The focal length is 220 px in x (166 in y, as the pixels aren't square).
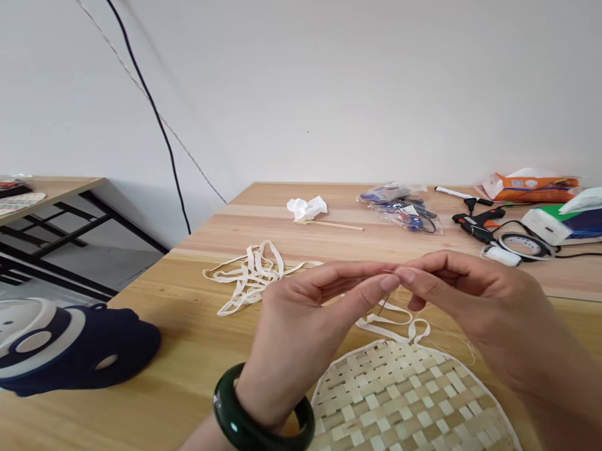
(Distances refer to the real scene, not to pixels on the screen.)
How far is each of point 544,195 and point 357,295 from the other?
628 mm

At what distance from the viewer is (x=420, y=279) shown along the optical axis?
13.4cm

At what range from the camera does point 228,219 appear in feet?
2.063

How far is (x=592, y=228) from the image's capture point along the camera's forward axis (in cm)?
31.2

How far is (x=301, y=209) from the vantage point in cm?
53.9

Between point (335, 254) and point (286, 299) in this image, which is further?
point (335, 254)

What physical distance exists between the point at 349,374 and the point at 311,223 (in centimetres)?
36.5

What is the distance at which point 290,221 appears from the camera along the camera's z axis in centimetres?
56.5

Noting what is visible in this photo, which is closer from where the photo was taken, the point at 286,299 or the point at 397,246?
the point at 286,299

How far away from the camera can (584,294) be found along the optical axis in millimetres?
275

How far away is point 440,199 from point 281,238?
0.425 metres

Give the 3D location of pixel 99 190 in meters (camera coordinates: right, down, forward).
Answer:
(-0.910, -0.220, 1.179)

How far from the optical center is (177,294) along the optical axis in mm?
443

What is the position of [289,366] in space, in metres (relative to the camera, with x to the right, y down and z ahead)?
(-0.005, 0.099, 0.121)

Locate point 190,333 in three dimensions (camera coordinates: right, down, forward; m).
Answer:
(-0.163, 0.217, 0.372)

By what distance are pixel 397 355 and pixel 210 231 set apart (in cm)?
51.3

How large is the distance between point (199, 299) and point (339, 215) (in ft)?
1.182

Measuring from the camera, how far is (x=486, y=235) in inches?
14.59

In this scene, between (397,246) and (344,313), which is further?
(397,246)

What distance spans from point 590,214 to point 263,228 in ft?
2.168

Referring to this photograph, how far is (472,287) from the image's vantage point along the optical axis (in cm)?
13.6
